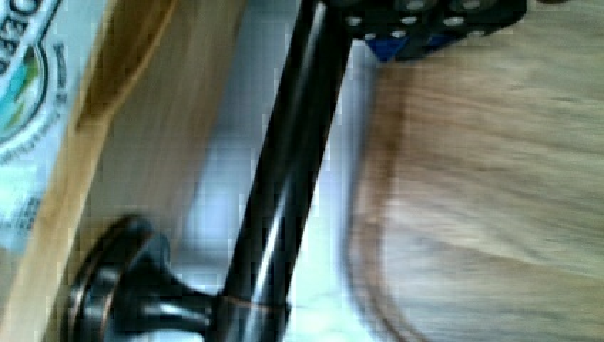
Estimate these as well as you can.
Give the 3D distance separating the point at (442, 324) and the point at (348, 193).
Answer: around 76 millimetres
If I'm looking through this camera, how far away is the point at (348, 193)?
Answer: around 220 millimetres
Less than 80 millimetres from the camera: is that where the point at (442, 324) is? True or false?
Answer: false
